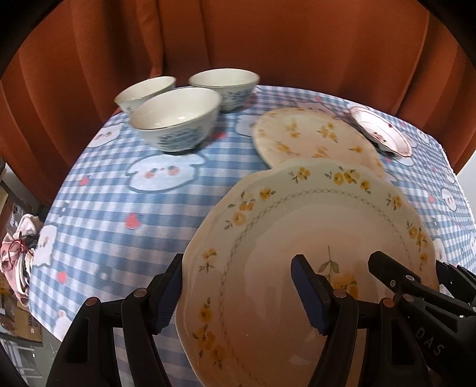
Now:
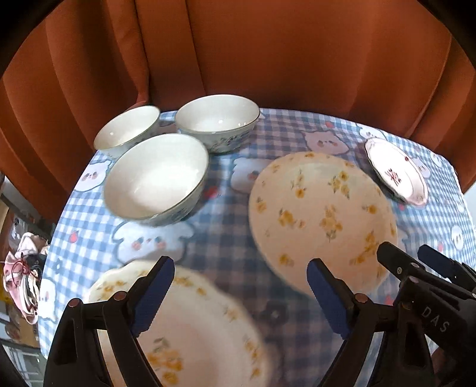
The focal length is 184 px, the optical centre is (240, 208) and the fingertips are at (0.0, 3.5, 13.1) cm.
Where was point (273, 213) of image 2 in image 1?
[273, 142]
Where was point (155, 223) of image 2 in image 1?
[171, 145]
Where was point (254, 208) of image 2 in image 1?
[257, 135]
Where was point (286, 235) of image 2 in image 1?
[284, 156]
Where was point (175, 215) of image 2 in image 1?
[189, 133]
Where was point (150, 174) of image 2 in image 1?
[167, 116]
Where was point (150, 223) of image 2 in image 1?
[166, 147]
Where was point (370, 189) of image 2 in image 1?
[355, 135]
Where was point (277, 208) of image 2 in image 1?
[276, 140]
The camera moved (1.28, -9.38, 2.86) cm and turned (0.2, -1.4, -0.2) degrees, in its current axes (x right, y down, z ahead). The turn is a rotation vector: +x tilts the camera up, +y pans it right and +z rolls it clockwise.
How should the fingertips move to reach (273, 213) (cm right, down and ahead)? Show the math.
In image 1: (273, 142)
Lens distortion: too large to triangulate
Depth ~ 19.8 cm
Right of the camera = (x - centre x) * depth / focal length = (273 - 240) * 19.8 / 184 = 3.6 cm
Down from the camera = (y - centre y) * depth / focal length = (213 - 208) * 19.8 / 184 = 0.5 cm
Offset = (right, down, depth) - fingertips = (3.6, 0.5, 19.8) - (0.0, 3.5, 13.1) = (3.6, -3.0, 6.7) cm
Would closing now pinch that exact spot? no
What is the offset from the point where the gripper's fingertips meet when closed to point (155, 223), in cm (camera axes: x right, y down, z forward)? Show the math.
In image 1: (171, 145)
Lens distortion: too large to triangulate
Depth ~ 16.2 cm
Right of the camera ~ -8.1 cm
Down from the camera ~ 1.4 cm
Offset = (right, down, depth) - fingertips = (-8.1, 1.4, 16.2) - (0.0, 3.5, 13.1) = (-8.1, -2.1, 3.1) cm
Would closing now pinch that exact spot? no
